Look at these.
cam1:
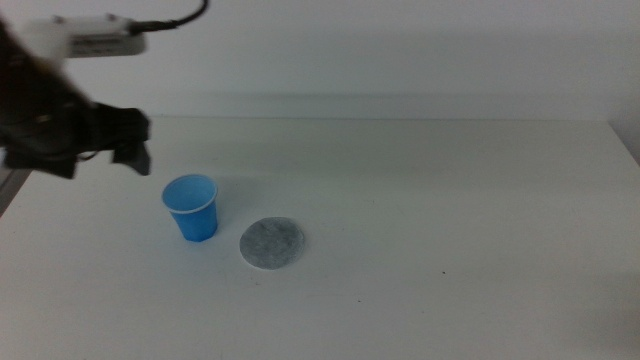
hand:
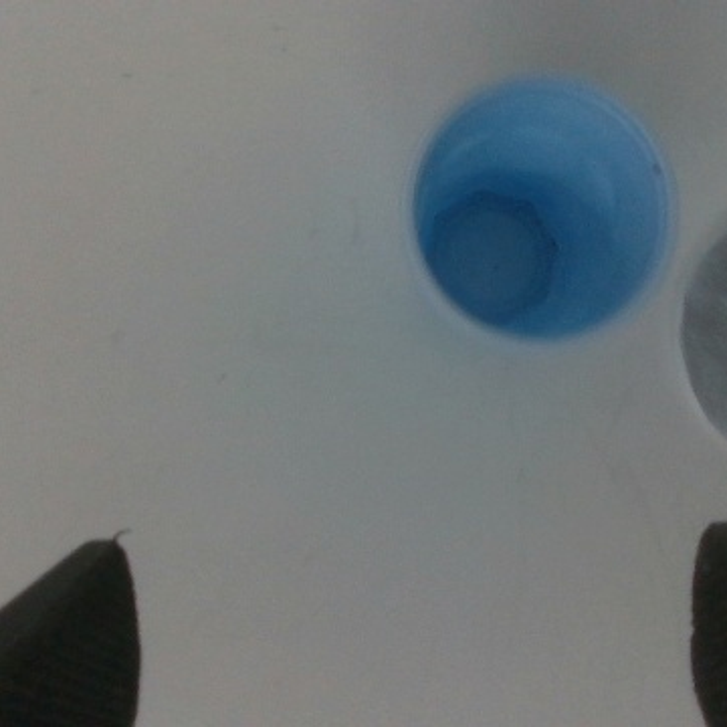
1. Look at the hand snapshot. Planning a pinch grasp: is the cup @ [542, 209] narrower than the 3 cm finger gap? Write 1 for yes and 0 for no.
0
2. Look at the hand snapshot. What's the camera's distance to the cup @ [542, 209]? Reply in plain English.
The cup @ [542, 209] appears at a camera distance of 30.2 cm.
